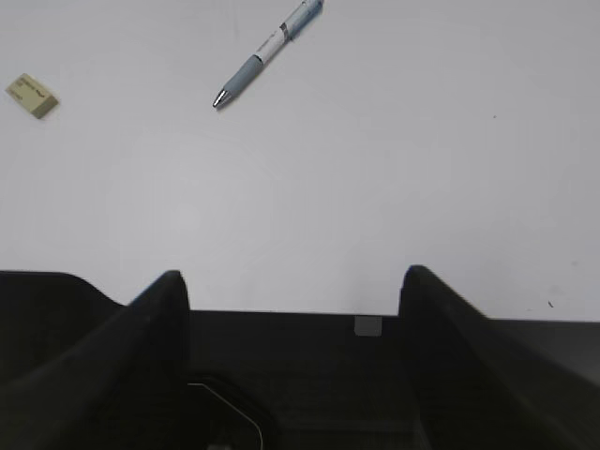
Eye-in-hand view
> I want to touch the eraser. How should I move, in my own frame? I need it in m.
left by 0.200, then up by 0.005, then forward by 0.266
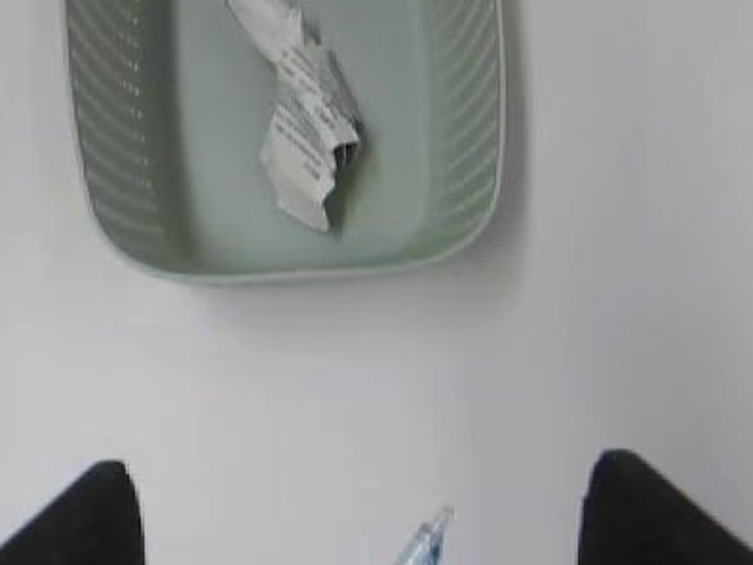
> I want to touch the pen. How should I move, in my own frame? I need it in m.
right by 0.024, then down by 0.177, then forward by 0.217
